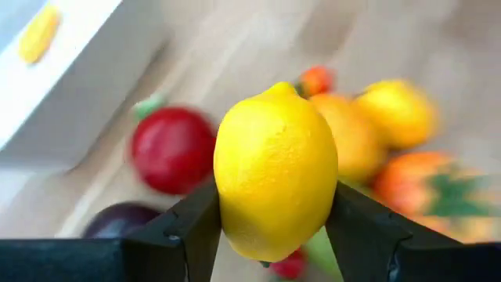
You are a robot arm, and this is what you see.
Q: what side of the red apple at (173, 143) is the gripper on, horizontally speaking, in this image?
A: right
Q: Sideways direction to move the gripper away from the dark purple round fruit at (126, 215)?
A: right
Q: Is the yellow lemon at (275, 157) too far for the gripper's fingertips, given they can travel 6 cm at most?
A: no
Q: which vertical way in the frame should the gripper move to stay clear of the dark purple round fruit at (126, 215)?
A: up
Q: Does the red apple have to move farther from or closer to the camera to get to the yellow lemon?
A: closer
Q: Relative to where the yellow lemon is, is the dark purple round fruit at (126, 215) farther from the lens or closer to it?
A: farther
